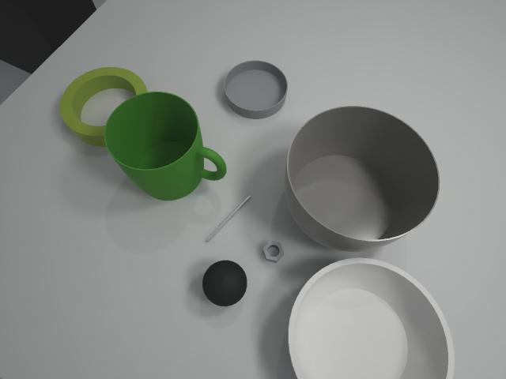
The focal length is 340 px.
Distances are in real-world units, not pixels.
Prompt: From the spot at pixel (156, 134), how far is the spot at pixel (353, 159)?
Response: Approx. 23.2 centimeters.

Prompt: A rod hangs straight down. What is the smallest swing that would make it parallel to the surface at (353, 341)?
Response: Approx. 90 deg.

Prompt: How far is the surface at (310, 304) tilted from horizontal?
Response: Approx. 48 deg.

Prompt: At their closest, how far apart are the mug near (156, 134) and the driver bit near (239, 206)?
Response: Approx. 3.6 centimeters.

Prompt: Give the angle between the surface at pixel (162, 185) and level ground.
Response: Approx. 87 deg.

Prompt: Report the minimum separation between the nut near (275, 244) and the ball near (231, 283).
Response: Approx. 2.8 centimeters.

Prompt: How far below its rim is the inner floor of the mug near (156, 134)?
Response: Approx. 8.2 centimeters.

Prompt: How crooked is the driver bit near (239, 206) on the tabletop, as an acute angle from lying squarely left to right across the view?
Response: Approx. 49 deg.

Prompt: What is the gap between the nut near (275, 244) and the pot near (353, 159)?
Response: Approx. 2.6 centimeters.

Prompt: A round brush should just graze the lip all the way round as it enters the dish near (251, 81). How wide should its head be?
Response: Approx. 7.8 centimeters.

